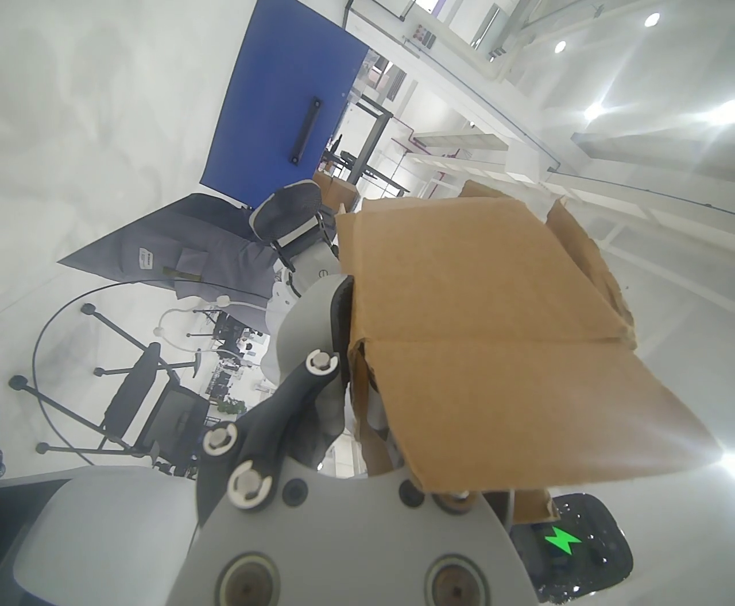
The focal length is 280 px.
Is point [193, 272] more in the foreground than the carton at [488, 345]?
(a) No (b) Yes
(a)
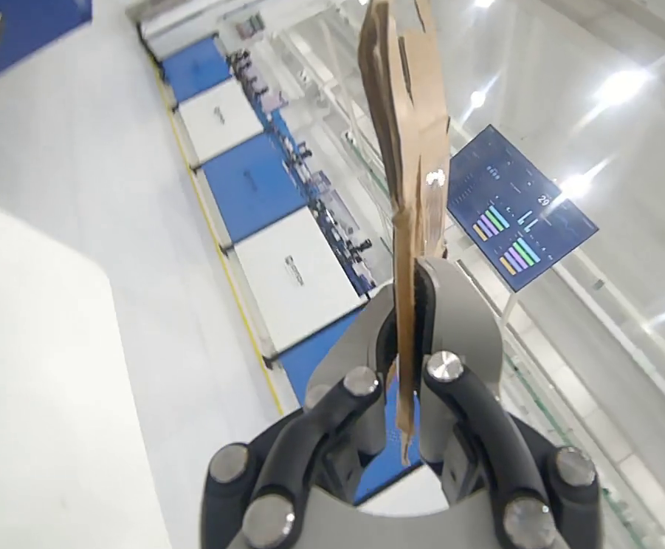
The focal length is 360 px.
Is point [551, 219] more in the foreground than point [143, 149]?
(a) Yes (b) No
(a)
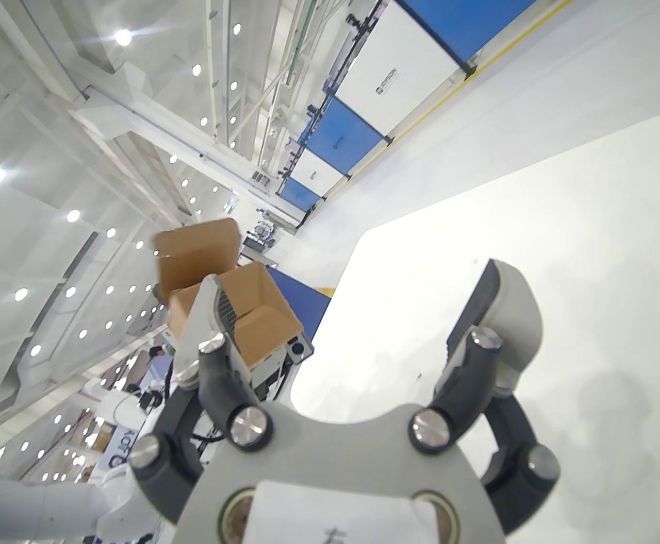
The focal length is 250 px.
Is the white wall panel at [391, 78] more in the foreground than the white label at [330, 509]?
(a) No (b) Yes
(a)
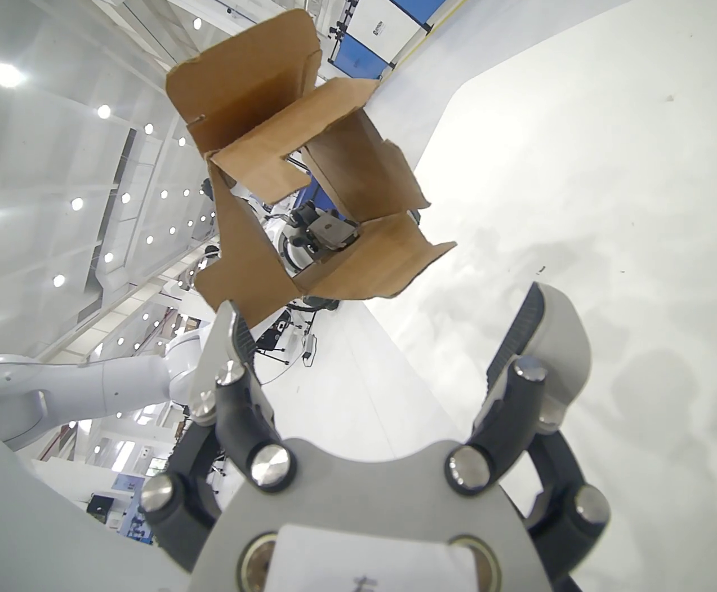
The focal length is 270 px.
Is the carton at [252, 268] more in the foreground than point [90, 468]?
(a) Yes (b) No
(a)
